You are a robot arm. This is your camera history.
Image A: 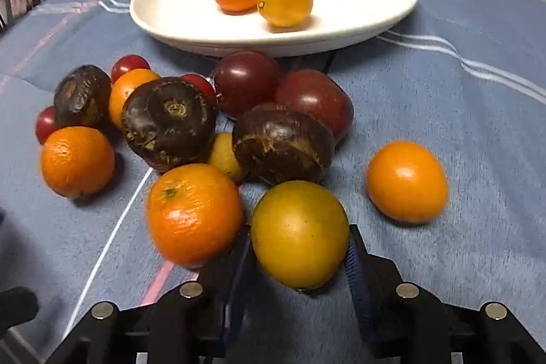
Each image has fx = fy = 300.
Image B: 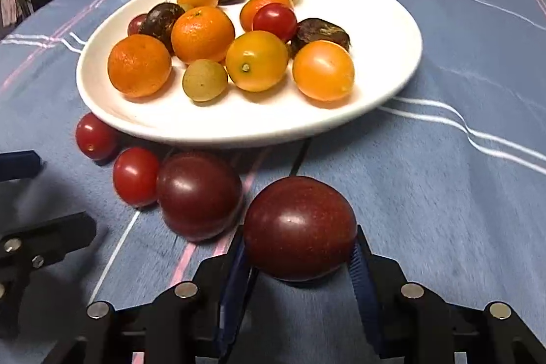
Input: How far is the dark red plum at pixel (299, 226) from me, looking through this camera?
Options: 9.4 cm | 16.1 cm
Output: 9.4 cm
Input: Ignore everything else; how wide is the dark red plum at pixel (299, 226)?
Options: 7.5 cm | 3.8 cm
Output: 3.8 cm
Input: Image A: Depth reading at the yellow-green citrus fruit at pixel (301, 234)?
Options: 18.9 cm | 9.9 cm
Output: 9.9 cm
